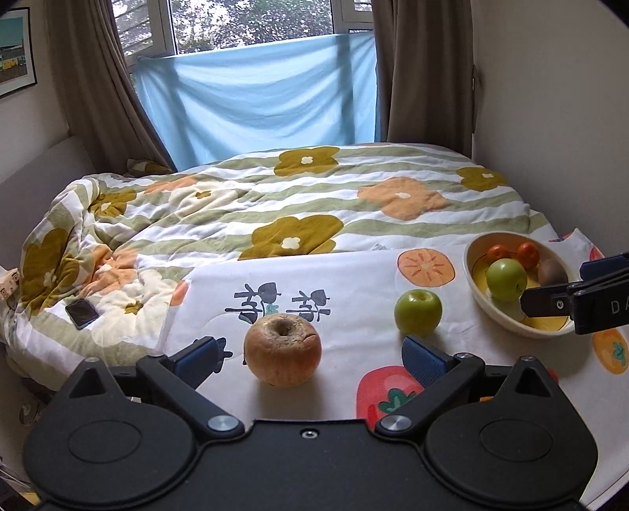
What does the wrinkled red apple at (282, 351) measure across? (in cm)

Close to 7.1 cm.

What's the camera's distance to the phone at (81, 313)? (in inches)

About 25.3 in.

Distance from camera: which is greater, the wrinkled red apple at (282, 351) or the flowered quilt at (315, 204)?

Looks like the flowered quilt.

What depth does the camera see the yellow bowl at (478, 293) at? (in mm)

It's 300 mm away.

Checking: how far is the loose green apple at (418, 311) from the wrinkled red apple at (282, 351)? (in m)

Best guess: 0.143 m.

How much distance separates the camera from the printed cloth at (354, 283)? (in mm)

Somewhere near 383 mm.

